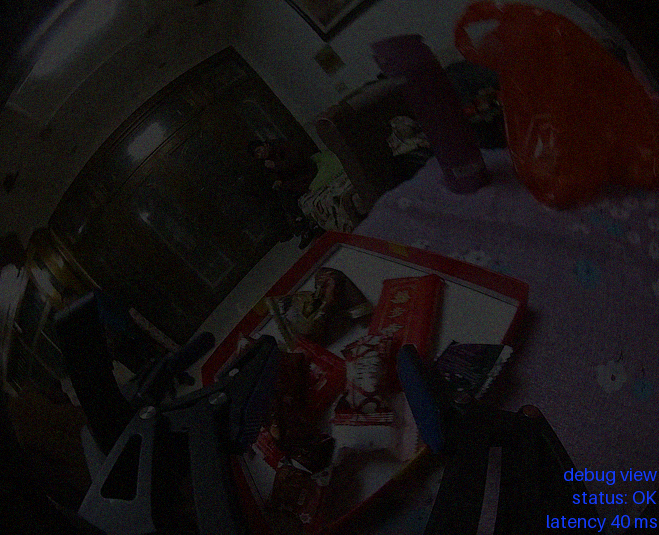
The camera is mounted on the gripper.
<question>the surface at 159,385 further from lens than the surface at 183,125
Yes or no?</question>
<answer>No</answer>
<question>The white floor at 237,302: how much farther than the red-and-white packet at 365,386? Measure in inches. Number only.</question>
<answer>91.7</answer>
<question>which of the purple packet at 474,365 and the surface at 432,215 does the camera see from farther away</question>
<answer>surface at 432,215</answer>
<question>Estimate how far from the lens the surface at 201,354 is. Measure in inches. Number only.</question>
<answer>8.3</answer>
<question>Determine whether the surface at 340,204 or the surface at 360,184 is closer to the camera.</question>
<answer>surface at 360,184</answer>
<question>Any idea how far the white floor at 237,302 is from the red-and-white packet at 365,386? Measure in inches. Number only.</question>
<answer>100.6</answer>
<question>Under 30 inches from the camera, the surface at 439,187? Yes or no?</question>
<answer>Yes</answer>
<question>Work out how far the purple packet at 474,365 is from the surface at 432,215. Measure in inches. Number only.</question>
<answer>7.5</answer>
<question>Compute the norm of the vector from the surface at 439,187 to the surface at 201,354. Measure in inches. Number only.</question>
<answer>13.9</answer>
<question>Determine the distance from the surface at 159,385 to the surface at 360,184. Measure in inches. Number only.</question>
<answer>53.1</answer>
